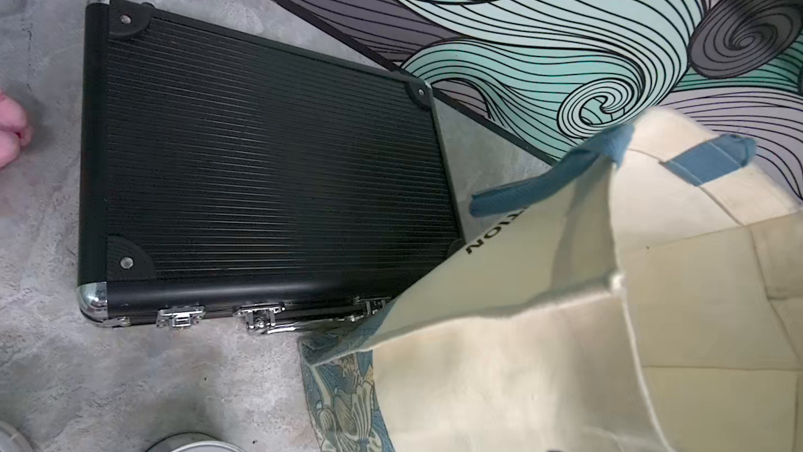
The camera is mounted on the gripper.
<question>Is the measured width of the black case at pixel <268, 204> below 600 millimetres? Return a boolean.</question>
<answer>true</answer>
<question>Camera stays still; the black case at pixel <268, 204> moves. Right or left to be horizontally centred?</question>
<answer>right</answer>
